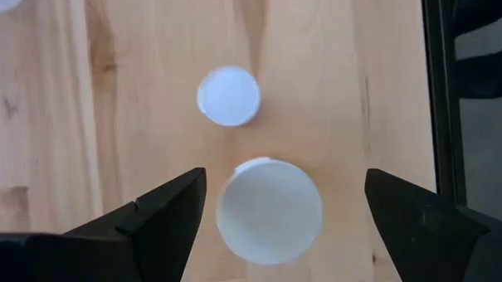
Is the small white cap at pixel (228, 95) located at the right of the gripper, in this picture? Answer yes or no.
No.

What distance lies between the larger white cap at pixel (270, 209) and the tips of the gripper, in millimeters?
~22 millimeters.

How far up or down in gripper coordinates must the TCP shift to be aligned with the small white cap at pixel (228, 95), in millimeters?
Up 30 millimeters.

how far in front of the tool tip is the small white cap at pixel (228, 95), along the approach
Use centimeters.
~2.4 centimeters.

